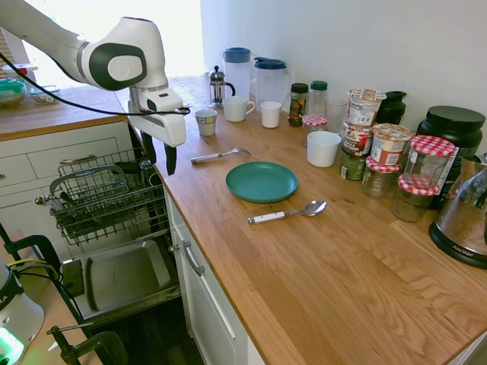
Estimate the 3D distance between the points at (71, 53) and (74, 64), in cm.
2.4
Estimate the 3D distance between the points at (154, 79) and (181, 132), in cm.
12.4
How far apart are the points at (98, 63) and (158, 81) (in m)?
0.133
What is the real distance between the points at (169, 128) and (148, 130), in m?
0.105
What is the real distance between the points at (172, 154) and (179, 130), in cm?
8.4
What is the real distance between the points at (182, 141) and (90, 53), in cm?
24.0
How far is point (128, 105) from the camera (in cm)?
74.1
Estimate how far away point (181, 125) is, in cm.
65.7
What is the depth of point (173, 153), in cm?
71.7
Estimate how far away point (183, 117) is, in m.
0.656
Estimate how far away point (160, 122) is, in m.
0.664
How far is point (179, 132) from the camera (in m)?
0.657
